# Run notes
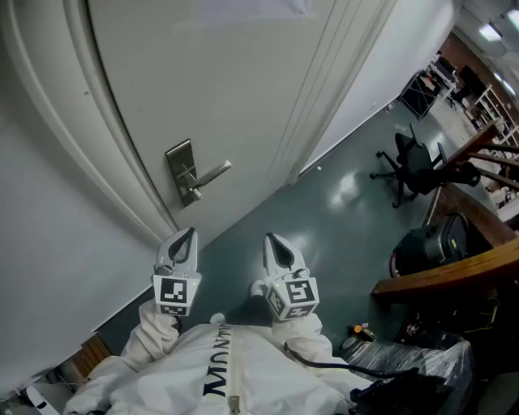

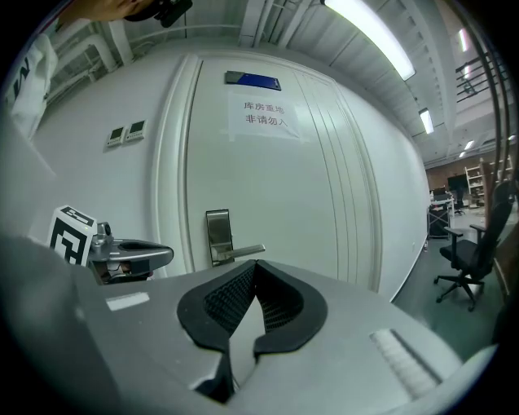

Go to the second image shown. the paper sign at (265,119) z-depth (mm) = 436
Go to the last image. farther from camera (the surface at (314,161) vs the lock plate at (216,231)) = surface at (314,161)
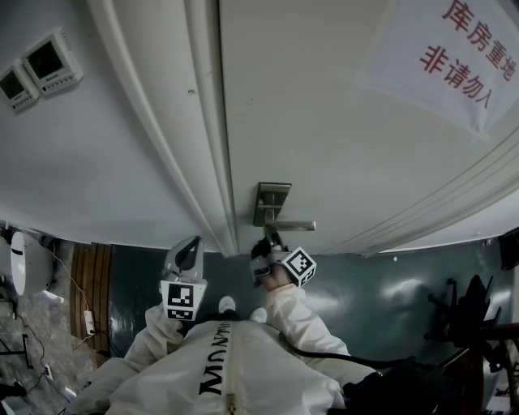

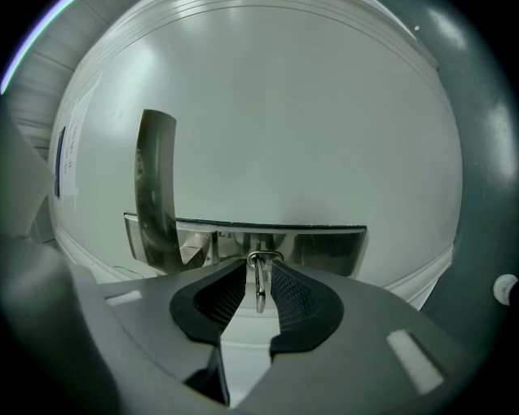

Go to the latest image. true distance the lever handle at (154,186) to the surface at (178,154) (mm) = 57
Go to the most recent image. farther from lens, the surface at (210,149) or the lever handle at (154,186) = surface at (210,149)
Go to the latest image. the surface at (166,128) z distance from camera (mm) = 68
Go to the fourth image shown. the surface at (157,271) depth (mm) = 87
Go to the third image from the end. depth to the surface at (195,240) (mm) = 343
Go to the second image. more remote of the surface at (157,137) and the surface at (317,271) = surface at (317,271)
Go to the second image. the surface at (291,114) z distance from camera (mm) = 473
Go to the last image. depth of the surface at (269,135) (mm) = 109
